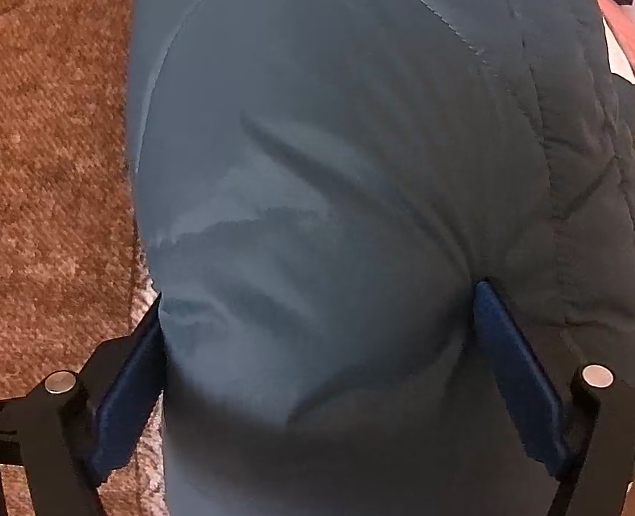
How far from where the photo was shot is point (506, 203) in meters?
0.106

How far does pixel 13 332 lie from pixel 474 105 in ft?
0.518

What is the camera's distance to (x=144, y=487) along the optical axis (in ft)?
0.442

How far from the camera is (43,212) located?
0.138m

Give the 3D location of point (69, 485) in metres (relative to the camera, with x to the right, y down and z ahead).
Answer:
(-0.036, 0.035, 0.052)

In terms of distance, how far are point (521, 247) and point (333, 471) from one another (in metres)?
0.073

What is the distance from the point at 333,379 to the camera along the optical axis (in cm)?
9.2

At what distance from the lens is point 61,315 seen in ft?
0.440

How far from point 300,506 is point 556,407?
6.1cm

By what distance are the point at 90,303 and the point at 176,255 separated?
0.202ft

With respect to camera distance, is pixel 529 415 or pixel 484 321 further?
pixel 484 321

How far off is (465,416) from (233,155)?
84 mm

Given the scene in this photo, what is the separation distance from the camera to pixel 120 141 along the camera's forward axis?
0.524 feet

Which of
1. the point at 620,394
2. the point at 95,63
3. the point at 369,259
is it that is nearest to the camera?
the point at 620,394

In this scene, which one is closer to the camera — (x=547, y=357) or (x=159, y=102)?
(x=547, y=357)

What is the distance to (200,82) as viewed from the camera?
0.324 feet

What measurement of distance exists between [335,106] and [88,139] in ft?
0.369

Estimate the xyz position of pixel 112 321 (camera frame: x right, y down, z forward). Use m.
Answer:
(-0.071, 0.024, 0.143)

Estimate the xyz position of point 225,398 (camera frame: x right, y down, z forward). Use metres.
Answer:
(-0.020, 0.032, 0.095)

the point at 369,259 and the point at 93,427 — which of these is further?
the point at 369,259

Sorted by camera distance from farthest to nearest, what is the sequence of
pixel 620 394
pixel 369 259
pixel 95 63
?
pixel 95 63, pixel 369 259, pixel 620 394

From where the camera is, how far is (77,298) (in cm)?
13.8

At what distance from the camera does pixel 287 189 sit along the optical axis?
9.2cm
